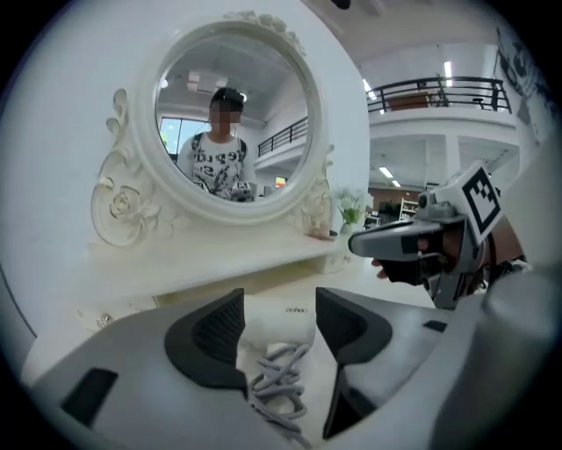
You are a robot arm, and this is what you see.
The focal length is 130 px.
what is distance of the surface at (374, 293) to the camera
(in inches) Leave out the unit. 11.4
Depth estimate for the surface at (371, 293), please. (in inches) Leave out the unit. 11.4
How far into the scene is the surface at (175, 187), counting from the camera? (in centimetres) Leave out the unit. 20.5
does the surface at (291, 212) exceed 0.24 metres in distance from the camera yep
